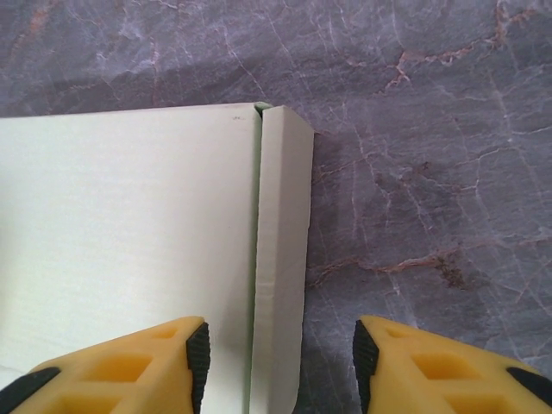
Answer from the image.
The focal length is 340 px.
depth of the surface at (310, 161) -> 5.0 inches
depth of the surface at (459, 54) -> 4.4 inches
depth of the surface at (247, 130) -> 3.8 inches
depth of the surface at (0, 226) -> 5.5 inches
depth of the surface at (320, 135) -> 5.1 inches
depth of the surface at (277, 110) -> 3.7 inches
